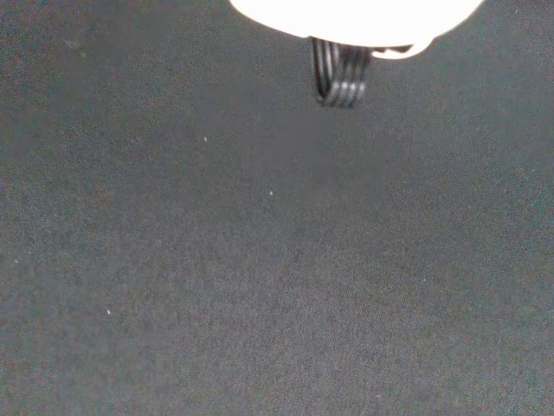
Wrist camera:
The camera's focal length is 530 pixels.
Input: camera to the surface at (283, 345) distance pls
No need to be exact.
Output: About 25cm.
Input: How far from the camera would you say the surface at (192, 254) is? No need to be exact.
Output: About 25cm.
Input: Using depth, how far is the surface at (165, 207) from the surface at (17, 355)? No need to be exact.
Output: About 10cm.
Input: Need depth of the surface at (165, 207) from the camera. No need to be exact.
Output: About 24cm.
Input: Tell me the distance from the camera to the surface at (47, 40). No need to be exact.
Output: About 24cm.
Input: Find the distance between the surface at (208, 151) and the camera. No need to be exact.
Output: About 24cm.
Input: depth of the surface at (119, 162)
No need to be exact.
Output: About 24cm.
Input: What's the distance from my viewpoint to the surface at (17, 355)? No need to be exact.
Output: About 25cm.
